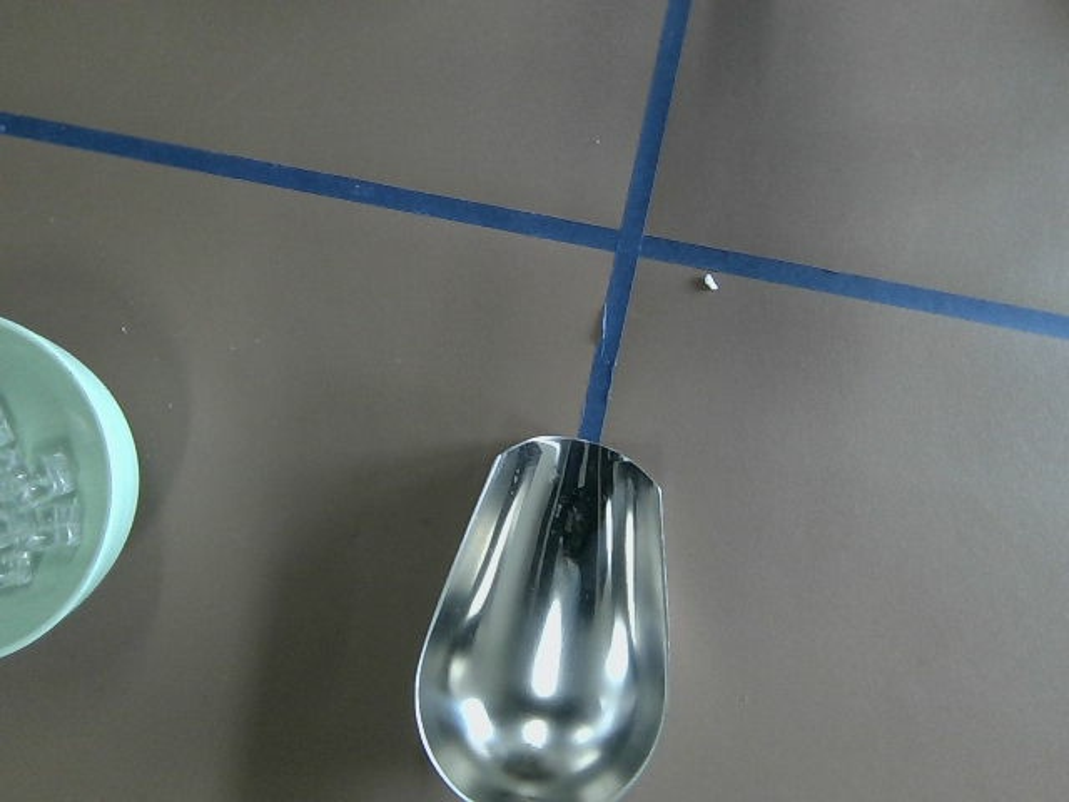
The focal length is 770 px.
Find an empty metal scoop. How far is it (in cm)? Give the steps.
Position in the image: (545, 652)
Endpoints: (433, 619), (667, 619)
Size in the image = 667 − 433 = 234 px
True size ≈ 9.7 cm
Depth = focal length × true size / size in the image = 770 × 9.7 / 234 = 31.9 cm
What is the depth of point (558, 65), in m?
0.343
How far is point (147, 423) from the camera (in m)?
0.346
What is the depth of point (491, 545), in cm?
31.8
